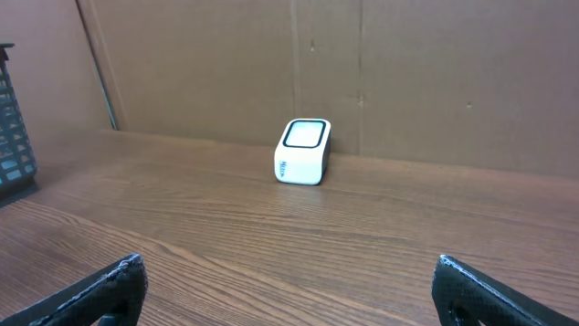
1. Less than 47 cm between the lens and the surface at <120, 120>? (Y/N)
N
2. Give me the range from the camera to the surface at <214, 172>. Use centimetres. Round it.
62 cm
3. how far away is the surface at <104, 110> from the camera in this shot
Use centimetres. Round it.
107 cm
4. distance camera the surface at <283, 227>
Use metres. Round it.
0.43 m
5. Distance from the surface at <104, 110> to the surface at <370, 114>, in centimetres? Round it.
97 cm
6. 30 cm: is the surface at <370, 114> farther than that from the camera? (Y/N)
Y
